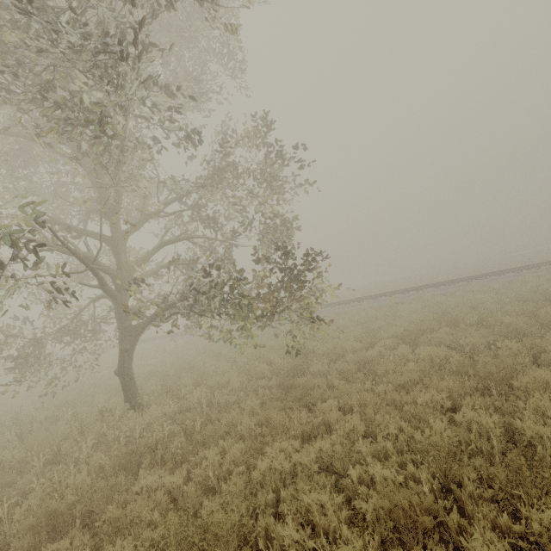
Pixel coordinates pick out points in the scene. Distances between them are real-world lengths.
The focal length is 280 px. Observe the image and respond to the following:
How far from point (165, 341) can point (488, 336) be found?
22.4 meters

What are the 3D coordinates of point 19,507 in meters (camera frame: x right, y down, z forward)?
(-4.55, 4.12, 4.89)

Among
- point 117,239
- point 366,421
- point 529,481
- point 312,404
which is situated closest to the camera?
point 529,481

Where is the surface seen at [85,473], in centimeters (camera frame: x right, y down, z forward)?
(-348, 363, 505)

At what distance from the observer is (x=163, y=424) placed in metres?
6.25

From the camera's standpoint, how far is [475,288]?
56.2 feet

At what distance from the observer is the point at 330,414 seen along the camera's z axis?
5844 millimetres

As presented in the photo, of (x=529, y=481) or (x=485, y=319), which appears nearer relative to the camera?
(x=529, y=481)

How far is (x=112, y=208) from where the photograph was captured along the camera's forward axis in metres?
8.81

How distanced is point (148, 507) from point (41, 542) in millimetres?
1511

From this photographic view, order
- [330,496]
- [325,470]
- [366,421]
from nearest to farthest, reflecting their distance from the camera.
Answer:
[330,496] → [325,470] → [366,421]

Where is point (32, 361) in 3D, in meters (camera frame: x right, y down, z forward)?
(-8.79, 3.09, 9.95)

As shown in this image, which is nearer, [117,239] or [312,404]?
[312,404]

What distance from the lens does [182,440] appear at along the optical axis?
566 centimetres

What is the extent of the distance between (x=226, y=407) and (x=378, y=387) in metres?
3.90

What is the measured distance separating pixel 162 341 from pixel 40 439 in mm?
16912

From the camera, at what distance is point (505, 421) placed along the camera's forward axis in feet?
14.3

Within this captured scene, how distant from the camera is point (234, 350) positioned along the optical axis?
48.2 ft

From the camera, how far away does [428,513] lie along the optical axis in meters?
3.43

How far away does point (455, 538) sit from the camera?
3.01 m

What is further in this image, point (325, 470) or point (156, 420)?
point (156, 420)

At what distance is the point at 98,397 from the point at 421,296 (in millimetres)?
18722
